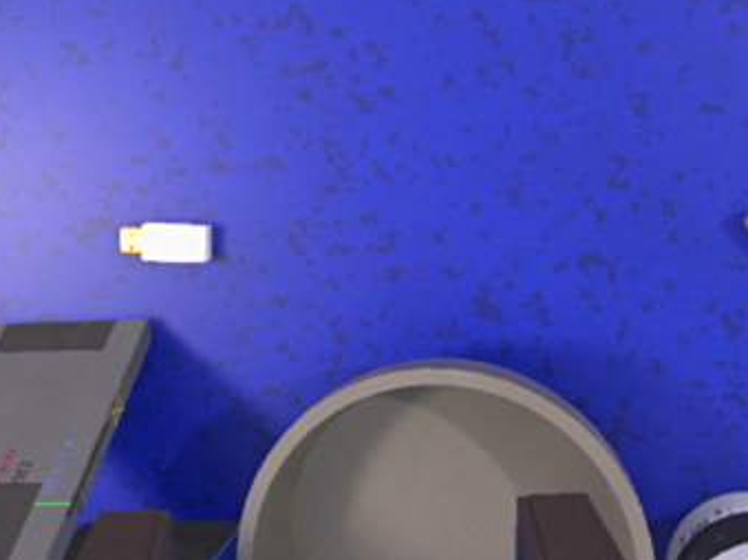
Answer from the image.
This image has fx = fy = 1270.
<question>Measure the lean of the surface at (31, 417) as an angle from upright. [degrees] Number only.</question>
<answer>27</answer>
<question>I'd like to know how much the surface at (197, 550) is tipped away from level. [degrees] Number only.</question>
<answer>90</answer>
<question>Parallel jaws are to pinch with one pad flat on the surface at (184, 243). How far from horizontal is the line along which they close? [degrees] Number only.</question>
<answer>89</answer>
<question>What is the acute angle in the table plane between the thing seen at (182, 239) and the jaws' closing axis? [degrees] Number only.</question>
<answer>4</answer>
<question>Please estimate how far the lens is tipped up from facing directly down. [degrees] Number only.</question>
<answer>11</answer>
